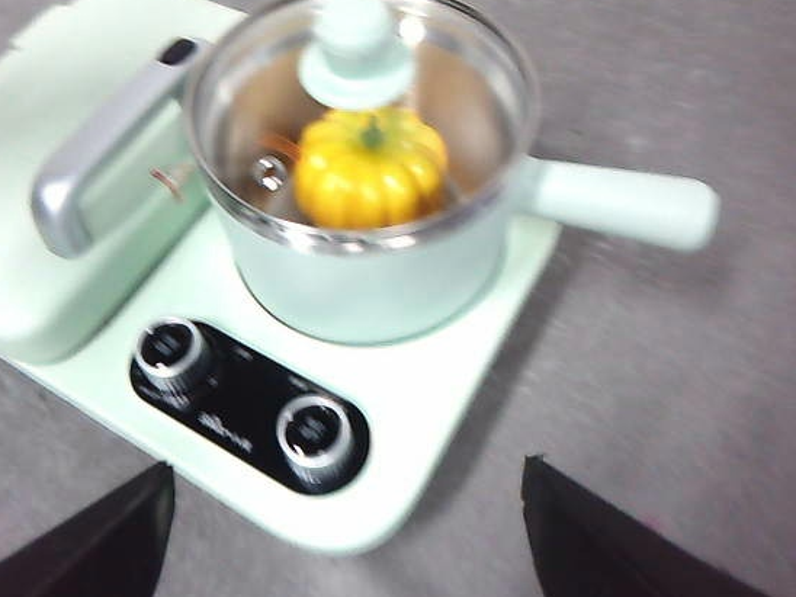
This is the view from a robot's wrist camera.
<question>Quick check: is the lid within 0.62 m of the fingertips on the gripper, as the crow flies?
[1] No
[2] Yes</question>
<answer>2</answer>
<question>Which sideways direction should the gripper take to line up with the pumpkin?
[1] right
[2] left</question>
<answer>1</answer>
